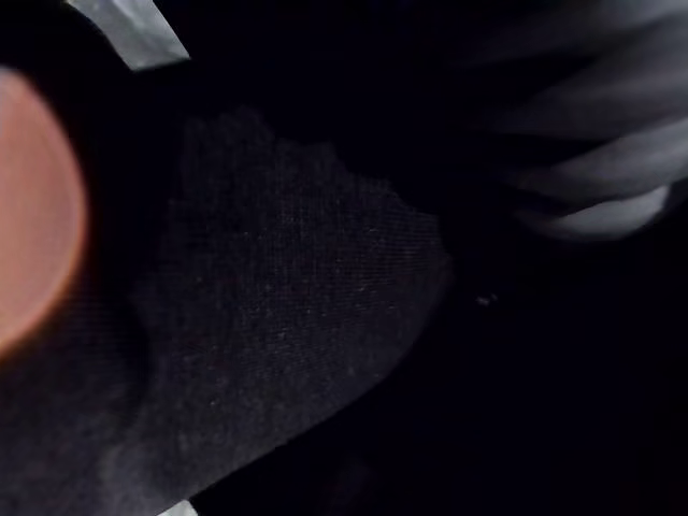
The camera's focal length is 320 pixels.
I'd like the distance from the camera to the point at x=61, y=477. 7.3 cm
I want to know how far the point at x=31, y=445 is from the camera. 7.0 cm
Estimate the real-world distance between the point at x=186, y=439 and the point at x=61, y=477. 2.7 cm
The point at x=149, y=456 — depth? 7.7 cm
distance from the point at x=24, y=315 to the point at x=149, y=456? 5.0 cm
